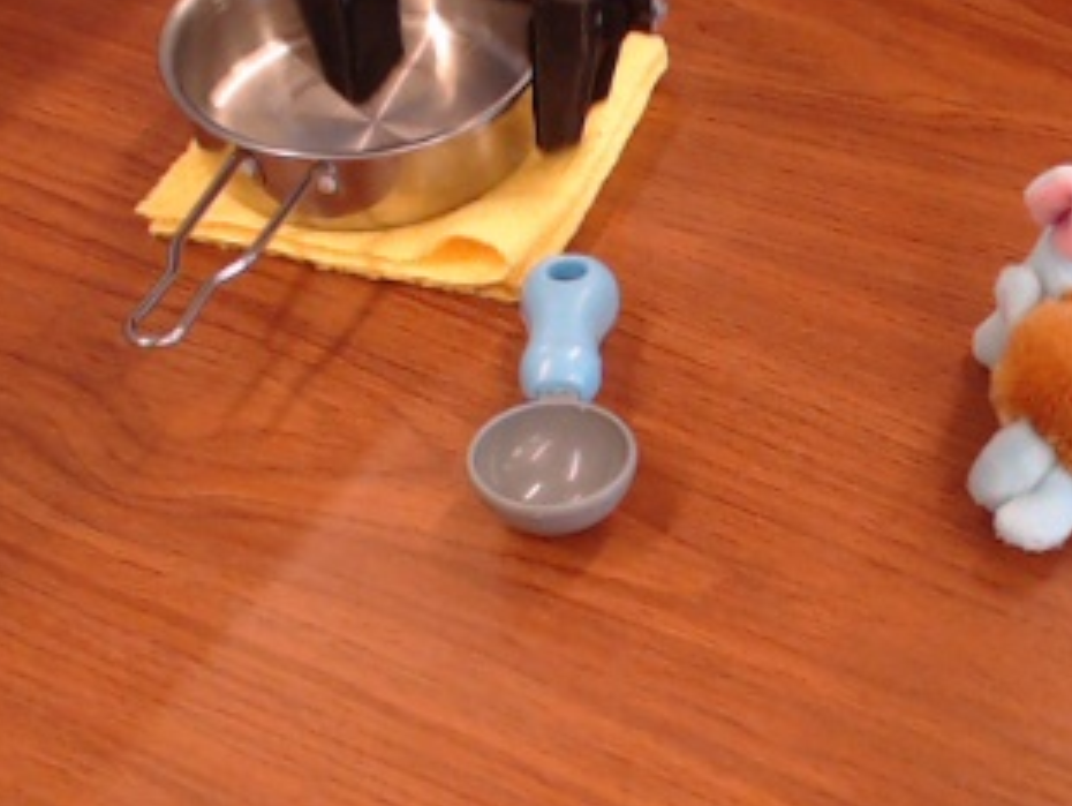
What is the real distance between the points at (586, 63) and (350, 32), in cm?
6.3
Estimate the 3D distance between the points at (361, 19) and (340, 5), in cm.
1.4
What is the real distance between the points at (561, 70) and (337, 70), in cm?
6.3
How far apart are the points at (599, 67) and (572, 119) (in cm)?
2.2
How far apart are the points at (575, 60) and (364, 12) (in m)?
0.062
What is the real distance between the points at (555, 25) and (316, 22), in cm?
6.5
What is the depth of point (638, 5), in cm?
48.7
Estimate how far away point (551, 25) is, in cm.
48.7
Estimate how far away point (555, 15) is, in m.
0.484
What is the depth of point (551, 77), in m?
0.499
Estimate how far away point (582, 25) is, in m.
0.484
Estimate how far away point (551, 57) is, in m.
0.494
